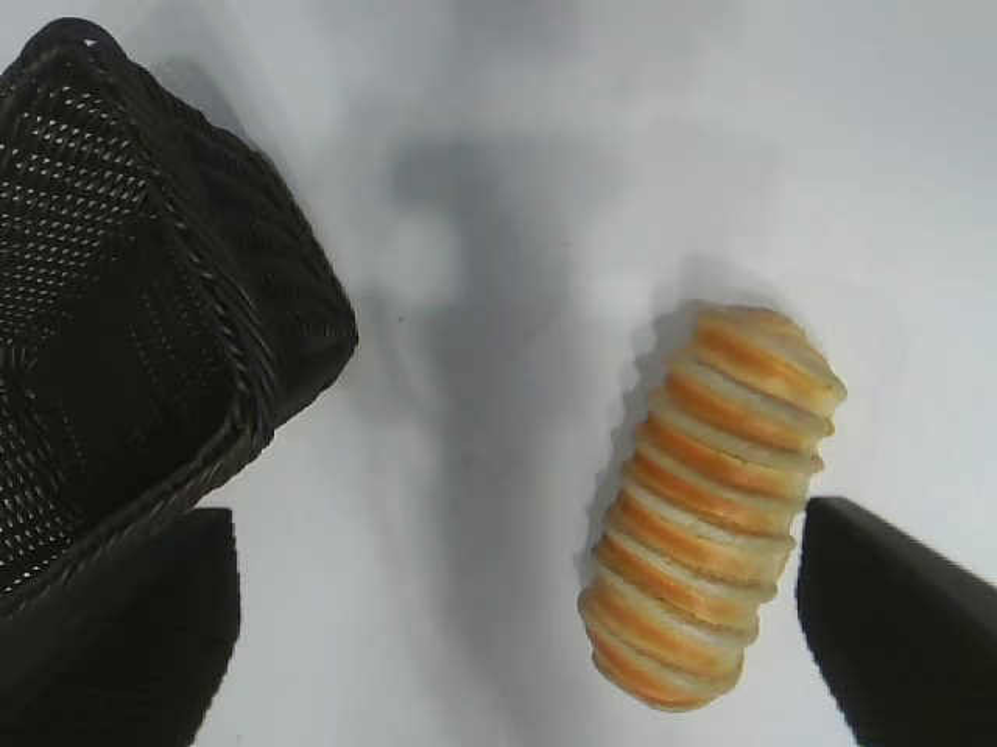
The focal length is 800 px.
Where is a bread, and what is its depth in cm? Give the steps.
Position in the image: (708, 505)
Edge pixels: (637, 698), (778, 314)
Size in pixels = sqrt((778 - 637)^2 + (698 - 314)^2) = 409 px
Physical size: about 13.9 cm
Depth = focal length * physical size / size in pixels = 800 * 13.9 / 409 = 27.2 cm
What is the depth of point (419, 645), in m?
0.350
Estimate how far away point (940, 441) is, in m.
0.268
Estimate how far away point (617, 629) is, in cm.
27.5
